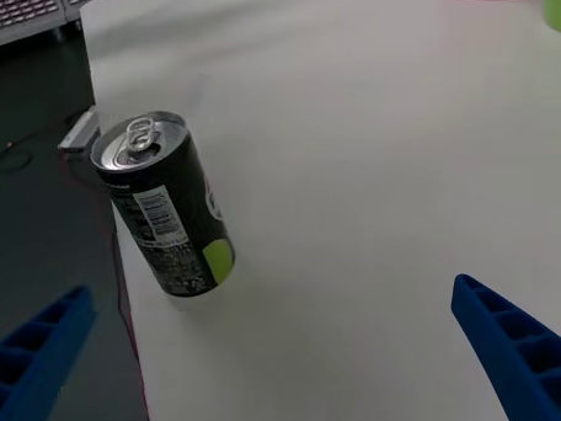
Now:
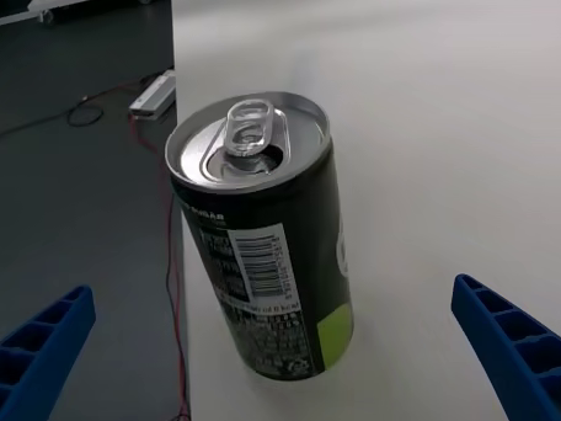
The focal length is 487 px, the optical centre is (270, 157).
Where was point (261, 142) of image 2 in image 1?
[148, 141]
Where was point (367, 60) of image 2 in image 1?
[247, 79]
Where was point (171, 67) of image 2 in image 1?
[93, 103]
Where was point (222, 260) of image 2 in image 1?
[133, 214]
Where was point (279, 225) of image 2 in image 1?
[163, 186]
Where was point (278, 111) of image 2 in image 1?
[157, 123]
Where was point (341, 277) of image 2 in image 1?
[214, 219]
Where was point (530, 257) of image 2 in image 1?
[349, 198]
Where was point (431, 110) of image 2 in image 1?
[292, 110]
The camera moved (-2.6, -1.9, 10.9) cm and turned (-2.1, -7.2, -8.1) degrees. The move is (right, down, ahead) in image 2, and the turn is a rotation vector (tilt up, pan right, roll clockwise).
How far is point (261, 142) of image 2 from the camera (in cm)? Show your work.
Same point in image 1: (148, 141)
Lens distortion: small
Corrected for the turn = (148, 141) rotated by (2.1, 7.2, 8.1) degrees = (216, 111)
Parallax in x = 216 - 261 = -45 px
Pixels from centre = 216 - 270 = -54 px
Depth = (focal length × move right - pixels from centre × move ahead) / parallax = (487 × (-2.6) - (-54) × 10.9) / (-45) = (-1266.2 - (-588.6)) / (-45) = -677.6 / (-45) = 15.1 cm
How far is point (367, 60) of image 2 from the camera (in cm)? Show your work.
Same point in image 1: (247, 79)
Lens distortion: small
Corrected for the turn = (247, 79) rotated by (2.1, 7.2, 8.1) degrees = (321, 62)
Parallax in x = 321 - 367 = -46 px
Pixels from centre = 321 - 270 = 51 px
Depth = (focal length × move right - pixels from centre × move ahead) / parallax = (487 × (-2.6) - 51 × 10.9) / (-46) = (-1266.2 - 555.9) / (-46) = -1822.1 / (-46) = 39.6 cm
